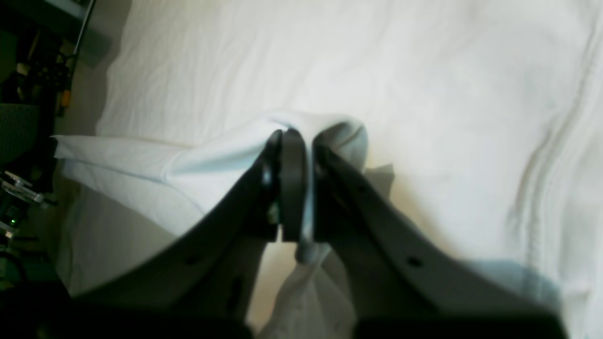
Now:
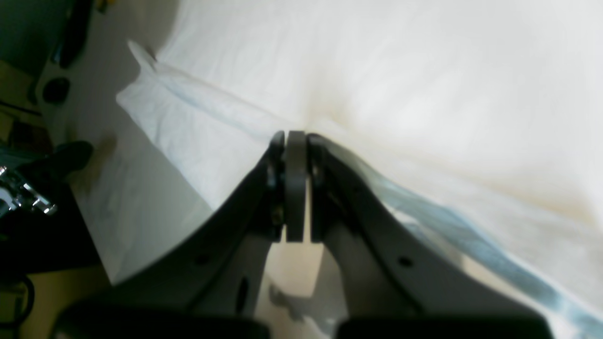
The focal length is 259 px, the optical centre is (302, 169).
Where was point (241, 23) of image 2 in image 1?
[147, 76]
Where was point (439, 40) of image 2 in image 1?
[251, 31]
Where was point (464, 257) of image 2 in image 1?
hidden
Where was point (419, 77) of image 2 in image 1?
[246, 58]
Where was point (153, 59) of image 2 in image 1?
[96, 129]
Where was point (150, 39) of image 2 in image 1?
[93, 116]
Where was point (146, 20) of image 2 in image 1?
[89, 104]
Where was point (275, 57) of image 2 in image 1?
[169, 87]
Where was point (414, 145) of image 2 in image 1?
[251, 101]
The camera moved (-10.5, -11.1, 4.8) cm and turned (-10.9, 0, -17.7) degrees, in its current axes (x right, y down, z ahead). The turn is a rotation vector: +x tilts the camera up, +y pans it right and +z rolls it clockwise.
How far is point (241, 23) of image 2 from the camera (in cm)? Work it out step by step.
In image 1: (147, 76)
Lens distortion: small
Corrected for the turn = (147, 76) rotated by (10.9, 0, 17.7) degrees = (177, -34)
Shift in x = 177 - 241 = -64 px
Pixels from centre = 177 - 302 = -125 px
Depth = (focal length * move right - pixels from centre * move ahead) / shift = (259 * (-10.5) - (-125) * 4.8) / (-64) = (-2719.5 - (-600)) / (-64) = -2119.5 / (-64) = 33.1 cm
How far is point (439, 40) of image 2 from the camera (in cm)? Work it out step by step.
In image 1: (251, 31)
Lens distortion: small
Corrected for the turn = (251, 31) rotated by (10.9, 0, 17.7) degrees = (303, -51)
Shift in x = 303 - 439 = -136 px
Pixels from centre = 303 - 302 = 1 px
Depth = (focal length * move right - pixels from centre * move ahead) / shift = (259 * (-10.5) - 1 * 4.8) / (-136) = (-2719.5 - 4.8) / (-136) = -2724.3 / (-136) = 20.0 cm
